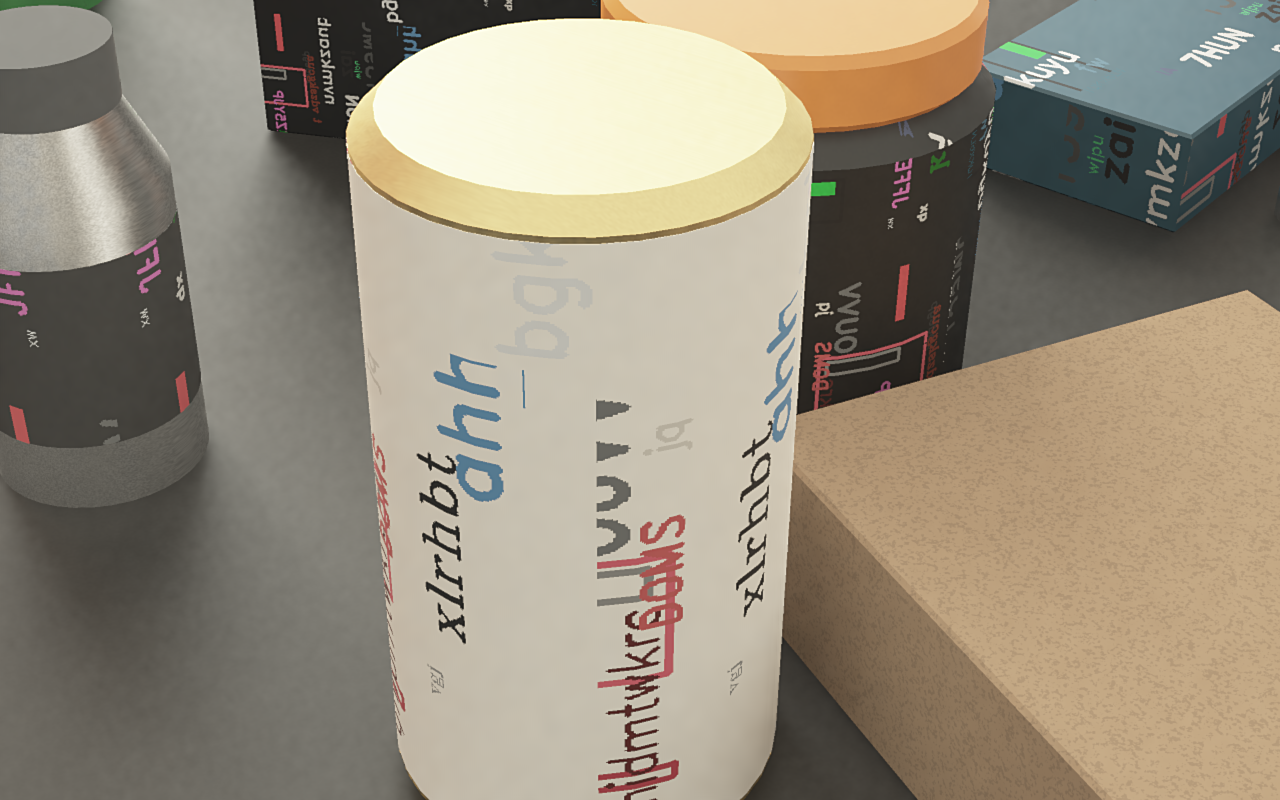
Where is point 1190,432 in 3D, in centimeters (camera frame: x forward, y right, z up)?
(34.4, 10.0, -0.6)

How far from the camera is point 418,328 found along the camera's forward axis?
25.9 cm

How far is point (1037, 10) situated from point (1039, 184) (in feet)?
0.414

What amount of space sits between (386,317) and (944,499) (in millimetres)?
111

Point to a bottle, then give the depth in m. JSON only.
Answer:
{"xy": [88, 277], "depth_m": 0.361}

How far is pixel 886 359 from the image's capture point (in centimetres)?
37.0

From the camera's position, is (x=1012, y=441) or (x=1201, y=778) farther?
(x=1012, y=441)

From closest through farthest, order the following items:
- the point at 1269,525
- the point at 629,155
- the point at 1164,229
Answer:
1. the point at 629,155
2. the point at 1269,525
3. the point at 1164,229

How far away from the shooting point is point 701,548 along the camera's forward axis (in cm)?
27.6

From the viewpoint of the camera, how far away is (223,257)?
18.71 inches

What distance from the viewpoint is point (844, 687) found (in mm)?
337

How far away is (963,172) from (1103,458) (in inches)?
2.43

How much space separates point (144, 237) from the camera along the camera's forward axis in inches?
14.40

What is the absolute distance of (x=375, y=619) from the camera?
0.360m

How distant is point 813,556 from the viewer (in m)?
0.336

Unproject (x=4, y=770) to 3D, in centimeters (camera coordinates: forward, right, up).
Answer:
(32.7, -10.9, -6.4)

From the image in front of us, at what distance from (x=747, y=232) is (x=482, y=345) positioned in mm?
38

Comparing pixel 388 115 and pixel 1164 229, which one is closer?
pixel 388 115
